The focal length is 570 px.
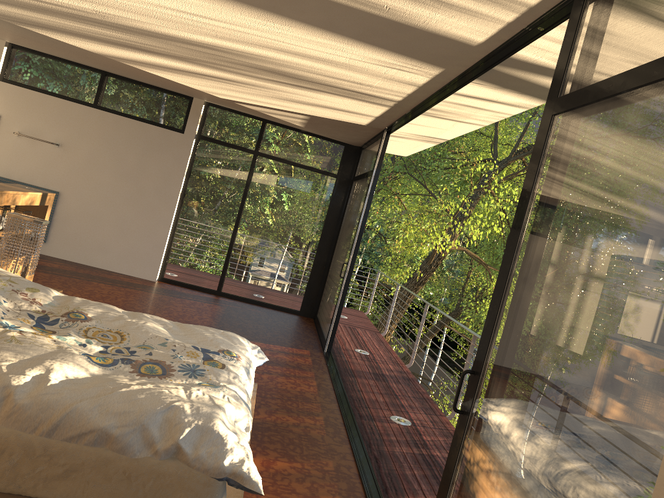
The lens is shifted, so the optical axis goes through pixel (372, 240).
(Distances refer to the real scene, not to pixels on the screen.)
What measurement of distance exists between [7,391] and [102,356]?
0.57m

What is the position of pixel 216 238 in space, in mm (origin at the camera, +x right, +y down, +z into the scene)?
(-2112, -20, 7765)

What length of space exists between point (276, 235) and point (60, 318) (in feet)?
16.8

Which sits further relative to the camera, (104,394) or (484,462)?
(104,394)

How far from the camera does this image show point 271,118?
23.2ft

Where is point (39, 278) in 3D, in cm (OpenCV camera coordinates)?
(-349, 40, 601)

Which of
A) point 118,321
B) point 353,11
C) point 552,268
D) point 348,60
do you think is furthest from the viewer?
point 348,60

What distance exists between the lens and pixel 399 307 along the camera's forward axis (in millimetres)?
11145

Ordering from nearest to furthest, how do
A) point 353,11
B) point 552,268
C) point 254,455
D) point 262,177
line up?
point 552,268
point 353,11
point 254,455
point 262,177

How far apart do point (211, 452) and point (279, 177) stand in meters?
6.12

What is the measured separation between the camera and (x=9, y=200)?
14.2 ft

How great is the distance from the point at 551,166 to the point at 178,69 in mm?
3301

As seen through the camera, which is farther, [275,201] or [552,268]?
[275,201]

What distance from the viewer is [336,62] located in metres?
3.61

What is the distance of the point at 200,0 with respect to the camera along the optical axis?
9.01 ft

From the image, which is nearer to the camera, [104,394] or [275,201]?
[104,394]

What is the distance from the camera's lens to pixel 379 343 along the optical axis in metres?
7.52

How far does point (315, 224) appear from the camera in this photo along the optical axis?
7.97 m

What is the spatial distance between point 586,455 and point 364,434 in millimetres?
2830

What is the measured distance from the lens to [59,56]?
23.0 ft

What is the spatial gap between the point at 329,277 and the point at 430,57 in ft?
15.3

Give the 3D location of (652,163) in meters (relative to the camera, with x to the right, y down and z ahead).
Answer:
(0.70, -0.19, 1.44)

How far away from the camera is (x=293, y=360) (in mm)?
5509
